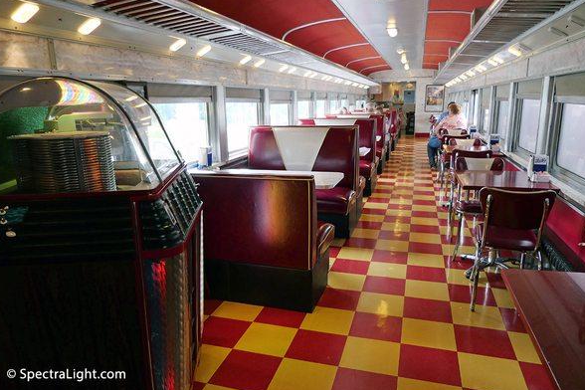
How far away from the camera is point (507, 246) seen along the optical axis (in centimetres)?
331

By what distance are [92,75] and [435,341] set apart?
10.1ft

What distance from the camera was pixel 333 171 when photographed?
5.05 meters

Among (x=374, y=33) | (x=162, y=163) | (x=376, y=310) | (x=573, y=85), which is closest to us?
(x=162, y=163)

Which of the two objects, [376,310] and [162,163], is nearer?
[162,163]

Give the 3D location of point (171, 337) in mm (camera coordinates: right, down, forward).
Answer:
(-543, 642, 1857)

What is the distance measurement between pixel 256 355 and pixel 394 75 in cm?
1726

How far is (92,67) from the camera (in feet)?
9.78

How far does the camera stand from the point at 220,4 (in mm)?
4348

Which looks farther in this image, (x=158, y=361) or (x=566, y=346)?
(x=158, y=361)

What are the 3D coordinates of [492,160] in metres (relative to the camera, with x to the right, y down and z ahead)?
(2.46, -0.42, 5.09)

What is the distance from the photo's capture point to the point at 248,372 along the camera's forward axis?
2579 mm

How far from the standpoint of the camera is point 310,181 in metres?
3.08

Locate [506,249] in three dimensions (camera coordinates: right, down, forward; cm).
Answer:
(172, 43, 332)

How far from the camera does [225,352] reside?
2.79 meters

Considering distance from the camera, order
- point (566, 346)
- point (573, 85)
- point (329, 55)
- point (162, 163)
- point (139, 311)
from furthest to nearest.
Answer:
point (329, 55)
point (573, 85)
point (162, 163)
point (139, 311)
point (566, 346)

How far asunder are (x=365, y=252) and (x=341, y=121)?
3619 millimetres

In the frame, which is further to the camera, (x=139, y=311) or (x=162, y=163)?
(x=162, y=163)

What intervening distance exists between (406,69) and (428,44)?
25.2 feet

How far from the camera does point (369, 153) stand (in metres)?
7.10

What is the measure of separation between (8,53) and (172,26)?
3.82 feet

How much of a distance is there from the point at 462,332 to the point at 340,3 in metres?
3.75

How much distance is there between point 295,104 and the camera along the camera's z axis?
343 inches
